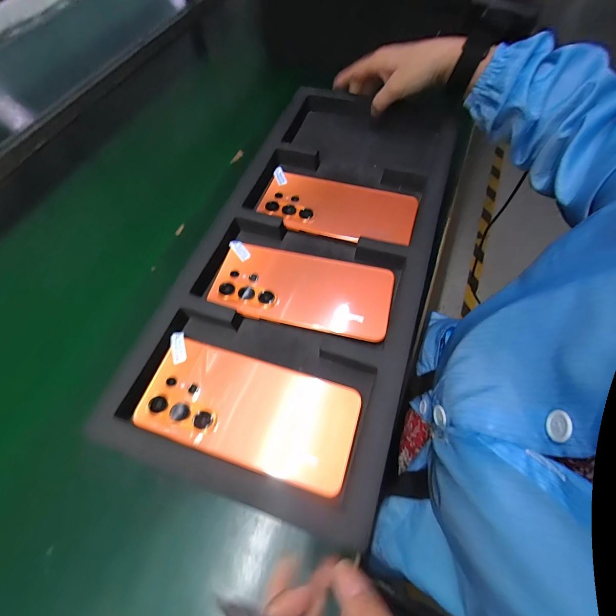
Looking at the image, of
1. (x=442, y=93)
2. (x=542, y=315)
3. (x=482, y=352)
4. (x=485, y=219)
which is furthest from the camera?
(x=485, y=219)

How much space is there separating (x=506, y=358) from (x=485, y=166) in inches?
58.19

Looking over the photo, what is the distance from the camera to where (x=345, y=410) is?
25.5cm

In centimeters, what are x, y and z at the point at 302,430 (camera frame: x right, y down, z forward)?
(-0.4, 9.5, 25.0)

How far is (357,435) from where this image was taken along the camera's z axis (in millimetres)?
247

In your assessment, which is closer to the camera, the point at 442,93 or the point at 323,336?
the point at 323,336

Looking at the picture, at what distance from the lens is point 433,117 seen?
16.18 inches

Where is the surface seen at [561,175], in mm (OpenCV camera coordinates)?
(254, -132, 325)

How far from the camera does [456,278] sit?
1248 millimetres

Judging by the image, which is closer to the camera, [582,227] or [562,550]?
[562,550]

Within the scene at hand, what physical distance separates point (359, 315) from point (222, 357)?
0.127 meters

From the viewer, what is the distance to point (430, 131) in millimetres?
421

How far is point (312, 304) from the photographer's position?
1.003 feet

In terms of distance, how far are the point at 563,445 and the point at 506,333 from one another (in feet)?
0.298

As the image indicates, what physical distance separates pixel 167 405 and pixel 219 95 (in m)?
1.557

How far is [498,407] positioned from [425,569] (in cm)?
27.9

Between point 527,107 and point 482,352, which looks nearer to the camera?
point 482,352

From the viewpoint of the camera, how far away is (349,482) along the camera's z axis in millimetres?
231

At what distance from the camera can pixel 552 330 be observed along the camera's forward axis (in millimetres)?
235

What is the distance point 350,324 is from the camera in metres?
0.290

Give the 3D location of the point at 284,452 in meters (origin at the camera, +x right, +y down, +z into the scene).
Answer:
(-0.017, 0.108, 0.241)

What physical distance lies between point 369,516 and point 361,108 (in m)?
0.472

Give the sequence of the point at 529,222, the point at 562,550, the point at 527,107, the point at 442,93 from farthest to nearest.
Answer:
the point at 529,222, the point at 442,93, the point at 527,107, the point at 562,550
